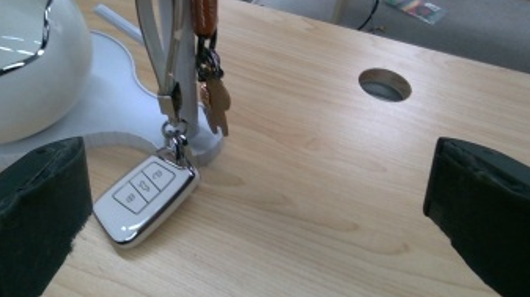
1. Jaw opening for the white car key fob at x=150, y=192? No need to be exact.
4 cm
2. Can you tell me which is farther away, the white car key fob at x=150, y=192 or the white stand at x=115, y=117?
The white stand
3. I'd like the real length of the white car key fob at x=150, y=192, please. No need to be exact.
6 cm
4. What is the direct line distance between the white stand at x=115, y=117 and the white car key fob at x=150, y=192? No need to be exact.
9 cm
